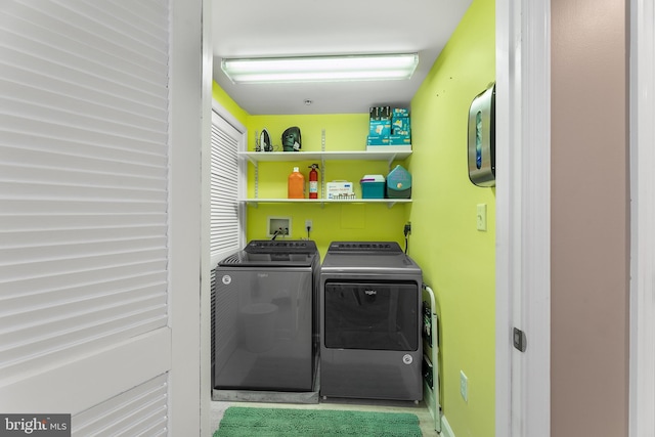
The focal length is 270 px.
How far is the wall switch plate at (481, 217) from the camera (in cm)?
126.3
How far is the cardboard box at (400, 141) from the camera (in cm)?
245.7
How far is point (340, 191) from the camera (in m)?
2.57
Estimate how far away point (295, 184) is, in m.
2.63
